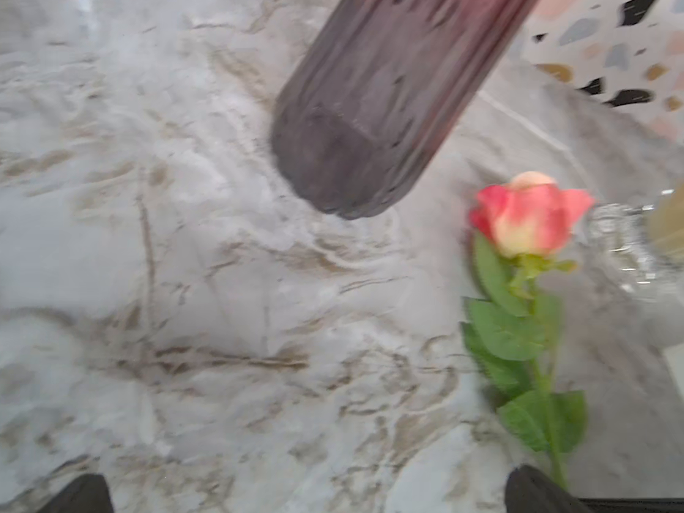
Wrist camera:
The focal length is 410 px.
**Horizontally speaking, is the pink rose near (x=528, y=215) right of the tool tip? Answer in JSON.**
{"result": true}

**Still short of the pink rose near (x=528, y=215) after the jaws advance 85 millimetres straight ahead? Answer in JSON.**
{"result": true}

